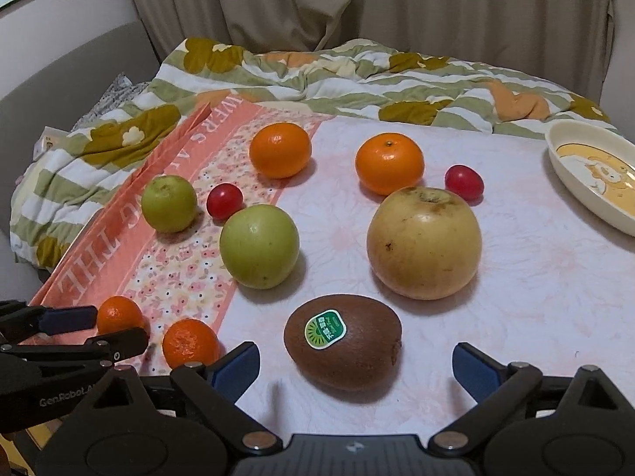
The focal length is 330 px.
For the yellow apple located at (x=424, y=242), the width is 7.0 cm.
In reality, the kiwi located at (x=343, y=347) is 6.2 cm wide.
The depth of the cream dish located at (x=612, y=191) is 26.6 cm.
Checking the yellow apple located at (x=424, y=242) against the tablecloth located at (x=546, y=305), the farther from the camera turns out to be the tablecloth.
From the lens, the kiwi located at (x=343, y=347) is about 15.1 cm away.
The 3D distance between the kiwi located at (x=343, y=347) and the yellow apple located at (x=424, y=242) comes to 7.0 cm.
